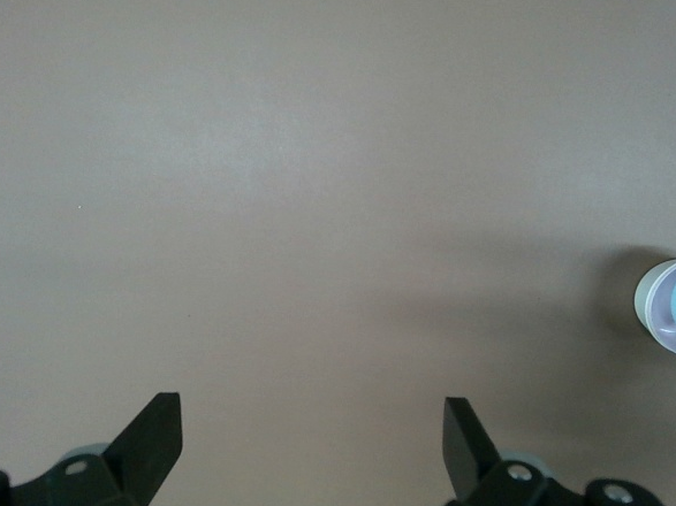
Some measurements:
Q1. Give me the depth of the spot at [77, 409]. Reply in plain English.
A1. The spot at [77, 409] sits 64.7 cm from the camera.

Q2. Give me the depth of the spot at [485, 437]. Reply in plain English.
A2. The spot at [485, 437] sits 12.5 cm from the camera.

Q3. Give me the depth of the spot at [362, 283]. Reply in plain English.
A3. The spot at [362, 283] sits 58.5 cm from the camera.

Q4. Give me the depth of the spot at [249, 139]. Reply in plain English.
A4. The spot at [249, 139] sits 57.3 cm from the camera.

